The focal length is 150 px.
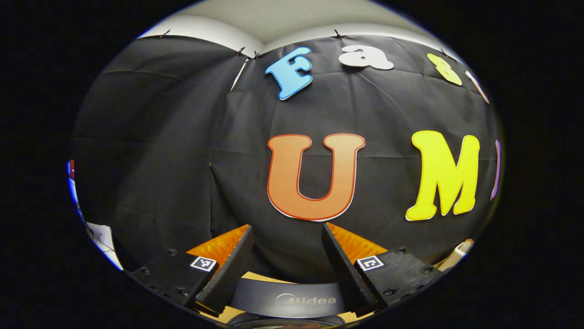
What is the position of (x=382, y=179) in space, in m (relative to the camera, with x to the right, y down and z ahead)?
(0.235, 0.040, 0.318)

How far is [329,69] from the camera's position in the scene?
0.43m

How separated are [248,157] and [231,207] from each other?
21.8cm

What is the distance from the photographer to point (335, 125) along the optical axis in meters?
0.40

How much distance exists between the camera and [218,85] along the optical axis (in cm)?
55.8

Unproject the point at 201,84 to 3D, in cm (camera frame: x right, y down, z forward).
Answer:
(-43.6, -45.3, 49.4)

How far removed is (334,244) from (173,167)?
60.5cm

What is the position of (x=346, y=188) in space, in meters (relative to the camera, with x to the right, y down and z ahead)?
(0.144, 0.067, 0.355)

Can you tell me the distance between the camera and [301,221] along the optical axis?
1.262 feet

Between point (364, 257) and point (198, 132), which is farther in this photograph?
point (198, 132)

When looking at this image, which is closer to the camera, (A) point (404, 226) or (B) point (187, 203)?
(A) point (404, 226)

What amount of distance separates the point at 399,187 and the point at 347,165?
161 millimetres

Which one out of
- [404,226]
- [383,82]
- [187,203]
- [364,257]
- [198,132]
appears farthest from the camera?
[198,132]

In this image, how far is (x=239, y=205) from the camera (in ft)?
1.51

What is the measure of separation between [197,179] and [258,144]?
0.31 metres

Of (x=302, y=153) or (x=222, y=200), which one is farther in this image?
(x=222, y=200)

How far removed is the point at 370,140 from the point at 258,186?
0.37 m

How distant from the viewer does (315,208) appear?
37.5 cm

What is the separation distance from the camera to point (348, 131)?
38.1 cm

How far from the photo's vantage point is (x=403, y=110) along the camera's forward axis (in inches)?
11.57

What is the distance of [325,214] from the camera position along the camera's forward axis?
0.36 metres

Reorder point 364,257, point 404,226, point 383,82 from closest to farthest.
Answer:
1. point 364,257
2. point 404,226
3. point 383,82

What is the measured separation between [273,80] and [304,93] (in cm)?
19.5
